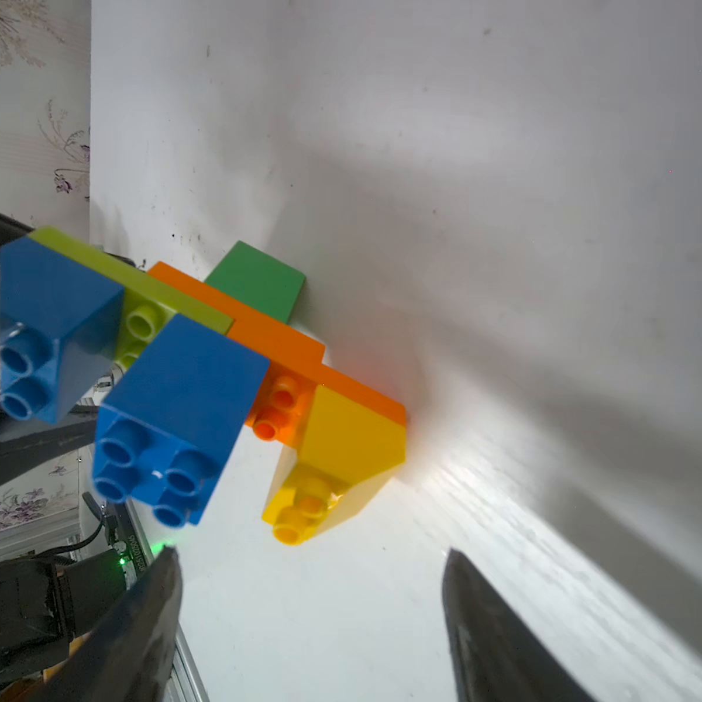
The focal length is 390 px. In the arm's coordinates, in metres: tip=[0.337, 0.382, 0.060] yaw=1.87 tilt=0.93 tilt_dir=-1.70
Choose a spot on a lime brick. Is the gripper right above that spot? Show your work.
Lime brick: pixel (140, 305)
Spot straight below the gripper: (431, 501)
Gap right in the picture ≈ -0.057 m
Gap up in the picture ≈ 0.059 m
Picture right, in the arm's axes = (cos(yaw), sin(yaw)) = (cos(1.87), sin(1.87)) = (-0.295, 0.956)
Picture up, in the arm's axes = (-sin(yaw), cos(yaw)) = (-0.956, -0.295)
Move = gap right * picture right + gap up * picture up = -0.057 * (-0.295, 0.956) + 0.059 * (-0.956, -0.295) = (-0.040, -0.072) m
New position = tip + move = (0.337, 0.382) + (-0.040, -0.072) = (0.297, 0.310) m
Distance to move = sqrt((-0.040)^2 + (-0.072)^2) = 0.082 m
Lined up (within 0.02 m)? 0.082 >= 0.02, so no
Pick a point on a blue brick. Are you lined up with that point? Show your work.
Blue brick: pixel (55, 322)
Spot straight below the gripper: (431, 501)
Gap right in the picture ≈ -0.053 m
Gap up in the picture ≈ 0.055 m
Picture right, in the arm's axes = (cos(yaw), sin(yaw)) = (cos(1.87), sin(1.87)) = (-0.295, 0.956)
Picture up, in the arm's axes = (-sin(yaw), cos(yaw)) = (-0.956, -0.295)
Move = gap right * picture right + gap up * picture up = -0.053 * (-0.295, 0.956) + 0.055 * (-0.956, -0.295) = (-0.037, -0.067) m
New position = tip + move = (0.337, 0.382) + (-0.037, -0.067) = (0.300, 0.315) m
Distance to move = sqrt((-0.037)^2 + (-0.067)^2) = 0.077 m
Lined up (within 0.02 m)? 0.077 >= 0.02, so no
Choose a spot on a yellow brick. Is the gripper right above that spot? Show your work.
Yellow brick: pixel (352, 437)
Spot straight below the gripper: (431, 501)
Gap right in the picture ≈ -0.008 m
Gap up in the picture ≈ 0.024 m
Picture right, in the arm's axes = (cos(yaw), sin(yaw)) = (cos(1.87), sin(1.87)) = (-0.295, 0.956)
Picture up, in the arm's axes = (-sin(yaw), cos(yaw)) = (-0.956, -0.295)
Move = gap right * picture right + gap up * picture up = -0.008 * (-0.295, 0.956) + 0.024 * (-0.956, -0.295) = (-0.021, -0.015) m
New position = tip + move = (0.337, 0.382) + (-0.021, -0.015) = (0.316, 0.367) m
Distance to move = sqrt((-0.021)^2 + (-0.015)^2) = 0.026 m
Lined up (within 0.02 m)? 0.026 >= 0.02, so no
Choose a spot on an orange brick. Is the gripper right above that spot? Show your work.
Orange brick: pixel (273, 340)
Spot straight below the gripper: (431, 501)
Gap right in the picture ≈ -0.034 m
Gap up in the picture ≈ 0.049 m
Picture right, in the arm's axes = (cos(yaw), sin(yaw)) = (cos(1.87), sin(1.87)) = (-0.295, 0.956)
Picture up, in the arm's axes = (-sin(yaw), cos(yaw)) = (-0.956, -0.295)
Move = gap right * picture right + gap up * picture up = -0.034 * (-0.295, 0.956) + 0.049 * (-0.956, -0.295) = (-0.037, -0.047) m
New position = tip + move = (0.337, 0.382) + (-0.037, -0.047) = (0.300, 0.335) m
Distance to move = sqrt((-0.037)^2 + (-0.047)^2) = 0.060 m
Lined up (within 0.02 m)? 0.060 >= 0.02, so no
